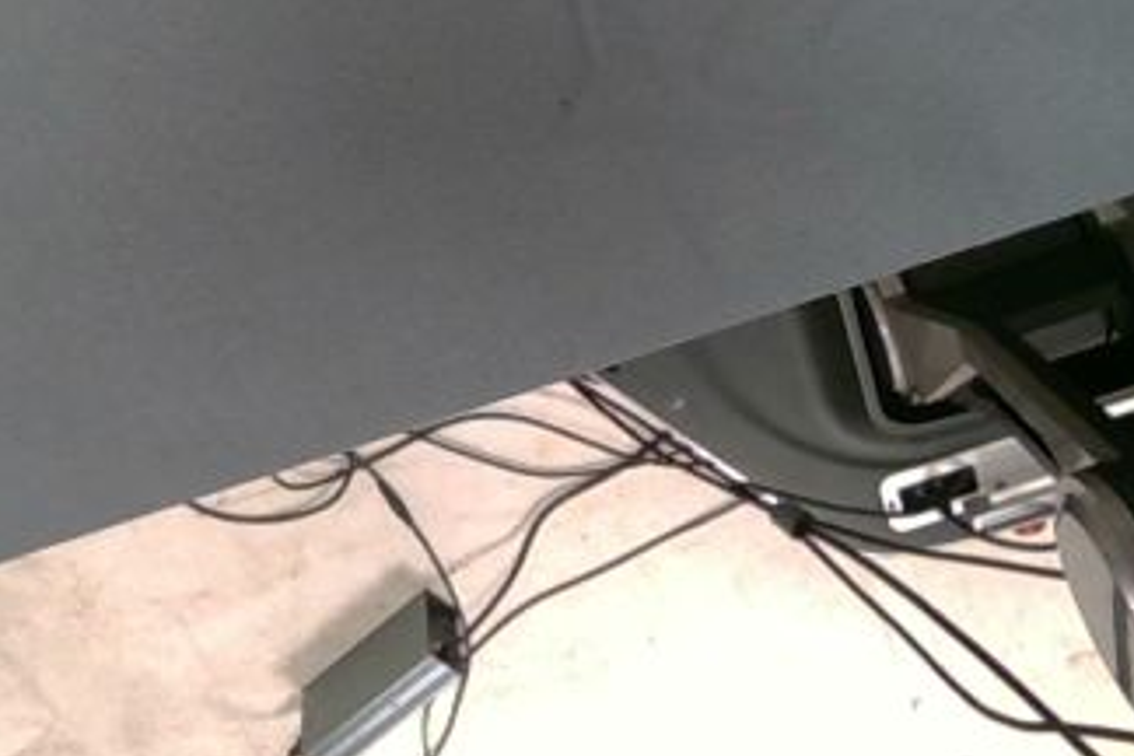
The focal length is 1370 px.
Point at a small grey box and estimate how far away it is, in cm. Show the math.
Location: (379, 684)
Edge pixels: (298, 750), (460, 618)
Apparent span = sqrt((460 - 298)^2 + (750 - 618)^2) = 209 px
Real span: about 24.5 cm
Distance from the camera = focal length * real span / apparent span = 1370 * 24.5 / 209 = 160.6 cm
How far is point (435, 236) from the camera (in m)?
0.295
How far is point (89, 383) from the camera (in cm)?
30.8
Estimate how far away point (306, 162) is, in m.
0.285
